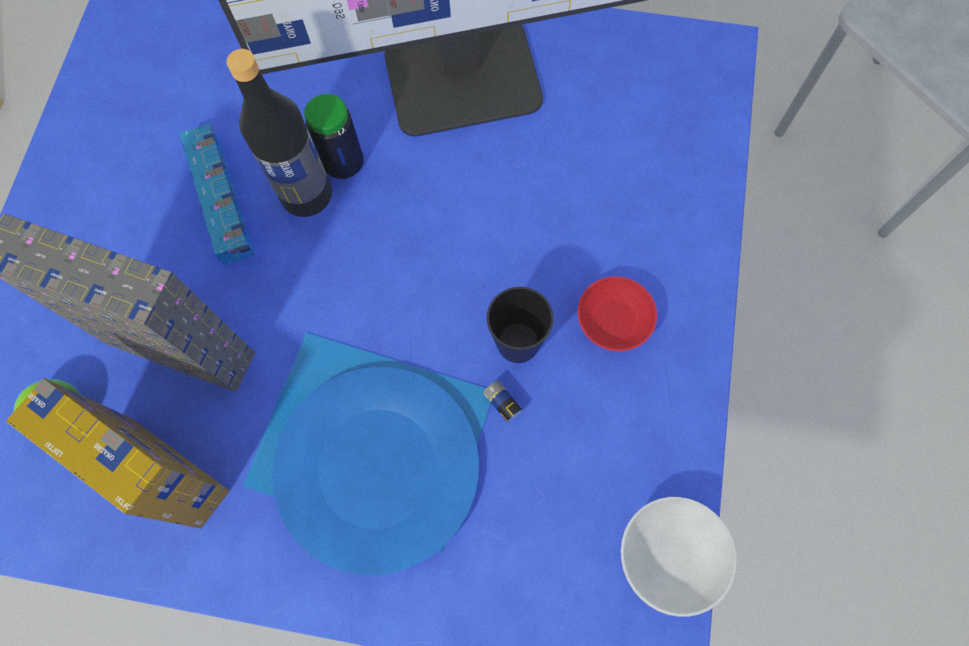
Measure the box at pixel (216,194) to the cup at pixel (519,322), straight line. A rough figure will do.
around 0.46 m
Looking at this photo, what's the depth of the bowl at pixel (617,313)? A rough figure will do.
around 1.06 m
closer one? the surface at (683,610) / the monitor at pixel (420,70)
the surface at (683,610)
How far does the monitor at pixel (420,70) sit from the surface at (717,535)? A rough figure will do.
around 0.78 m
